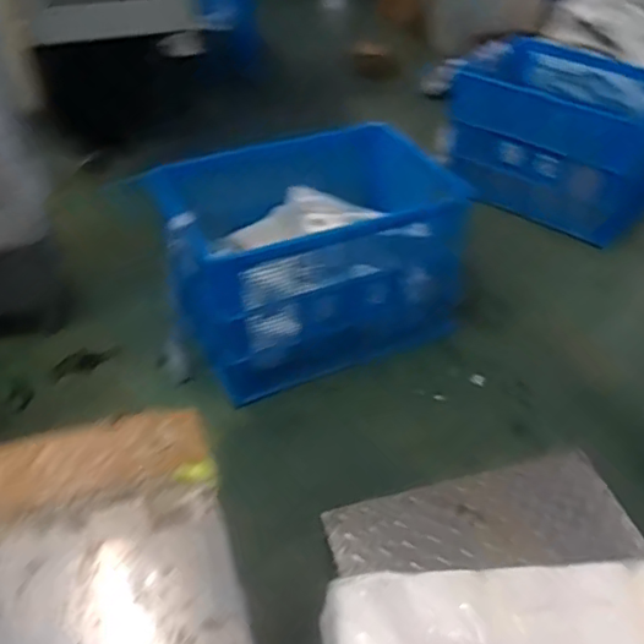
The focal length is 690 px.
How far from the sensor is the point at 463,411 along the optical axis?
1.90 metres

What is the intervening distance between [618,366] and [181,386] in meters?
1.39

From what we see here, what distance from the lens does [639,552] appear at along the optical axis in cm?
101.8

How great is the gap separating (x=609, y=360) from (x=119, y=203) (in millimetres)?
1624

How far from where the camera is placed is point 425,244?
215.6 cm

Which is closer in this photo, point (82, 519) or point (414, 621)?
point (414, 621)

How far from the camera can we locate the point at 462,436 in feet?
6.02

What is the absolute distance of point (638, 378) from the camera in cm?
218.4

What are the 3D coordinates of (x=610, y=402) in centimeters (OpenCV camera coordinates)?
(82.5, 22.8, 188.9)

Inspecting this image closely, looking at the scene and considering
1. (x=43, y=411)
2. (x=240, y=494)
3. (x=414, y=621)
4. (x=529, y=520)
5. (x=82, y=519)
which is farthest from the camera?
(x=43, y=411)

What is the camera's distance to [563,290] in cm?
230.9

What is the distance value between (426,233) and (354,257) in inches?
10.64

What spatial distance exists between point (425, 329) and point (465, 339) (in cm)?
13.1

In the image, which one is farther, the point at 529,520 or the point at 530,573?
the point at 529,520

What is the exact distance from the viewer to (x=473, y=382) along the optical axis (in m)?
1.98

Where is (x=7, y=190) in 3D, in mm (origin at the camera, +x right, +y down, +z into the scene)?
(-831, -345, 1974)

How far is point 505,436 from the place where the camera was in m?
1.82

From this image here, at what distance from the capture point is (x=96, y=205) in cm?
216.8

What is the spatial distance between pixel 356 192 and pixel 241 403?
2.838ft

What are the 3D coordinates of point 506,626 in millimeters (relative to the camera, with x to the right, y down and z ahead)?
(142, 235, 504)

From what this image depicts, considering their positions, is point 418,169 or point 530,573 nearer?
point 530,573

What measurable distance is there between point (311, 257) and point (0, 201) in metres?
0.85

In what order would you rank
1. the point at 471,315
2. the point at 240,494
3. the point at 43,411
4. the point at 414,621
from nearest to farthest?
the point at 414,621, the point at 240,494, the point at 43,411, the point at 471,315
